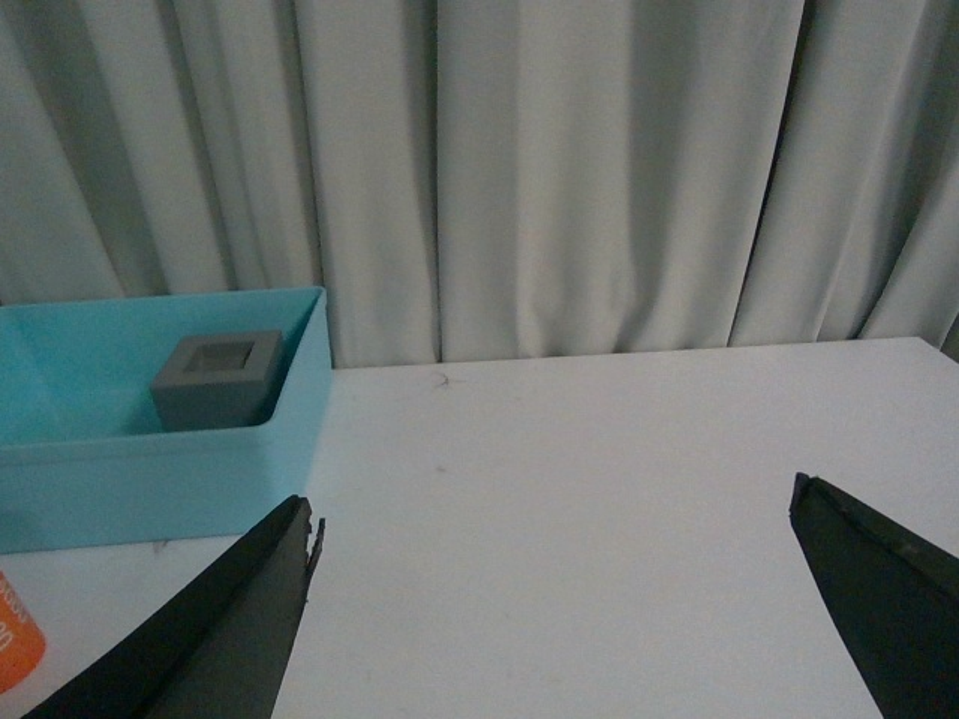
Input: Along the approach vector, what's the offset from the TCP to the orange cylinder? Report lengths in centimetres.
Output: Looks like 14.2 cm.
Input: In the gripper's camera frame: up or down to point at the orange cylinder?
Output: It's down.
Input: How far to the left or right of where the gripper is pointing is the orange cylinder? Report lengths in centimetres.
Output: Something like 27.6 cm left.
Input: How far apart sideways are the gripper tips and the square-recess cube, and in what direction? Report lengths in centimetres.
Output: Something like 21.9 cm left.
